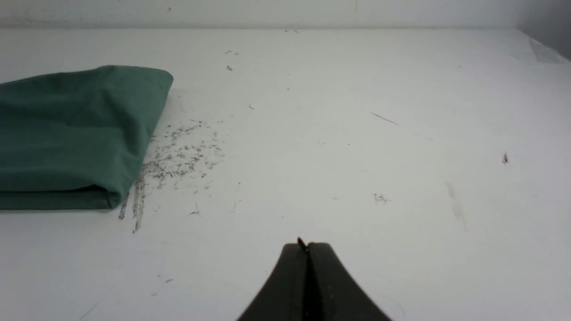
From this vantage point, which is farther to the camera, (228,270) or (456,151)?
(456,151)

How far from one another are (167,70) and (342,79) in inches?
10.25

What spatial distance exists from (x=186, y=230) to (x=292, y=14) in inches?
21.97

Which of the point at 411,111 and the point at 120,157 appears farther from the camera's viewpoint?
the point at 411,111

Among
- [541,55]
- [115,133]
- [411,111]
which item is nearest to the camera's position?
[115,133]

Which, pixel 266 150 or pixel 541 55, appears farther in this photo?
pixel 541 55

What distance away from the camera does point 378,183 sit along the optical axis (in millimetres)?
391

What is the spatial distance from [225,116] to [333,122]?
0.431 feet

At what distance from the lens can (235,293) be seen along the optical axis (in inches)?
11.22

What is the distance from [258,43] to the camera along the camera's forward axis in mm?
708

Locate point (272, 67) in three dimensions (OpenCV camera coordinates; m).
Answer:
(-0.033, -0.153, 0.620)

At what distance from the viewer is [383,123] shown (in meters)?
0.485

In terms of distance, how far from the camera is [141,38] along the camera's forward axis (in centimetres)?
72.0

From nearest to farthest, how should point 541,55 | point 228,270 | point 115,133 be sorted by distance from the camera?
1. point 228,270
2. point 115,133
3. point 541,55

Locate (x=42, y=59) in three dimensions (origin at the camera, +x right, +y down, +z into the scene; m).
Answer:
(-0.390, -0.169, 0.628)

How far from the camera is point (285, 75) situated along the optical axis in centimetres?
59.7

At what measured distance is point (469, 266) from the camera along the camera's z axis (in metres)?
0.312

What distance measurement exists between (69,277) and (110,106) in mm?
183

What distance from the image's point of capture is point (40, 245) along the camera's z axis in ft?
1.045

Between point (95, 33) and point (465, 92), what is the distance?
2.089 feet

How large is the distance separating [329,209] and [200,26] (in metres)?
0.556

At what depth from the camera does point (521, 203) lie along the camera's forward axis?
37.3 cm

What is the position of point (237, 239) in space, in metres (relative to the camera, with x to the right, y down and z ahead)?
(-0.046, 0.058, 0.326)
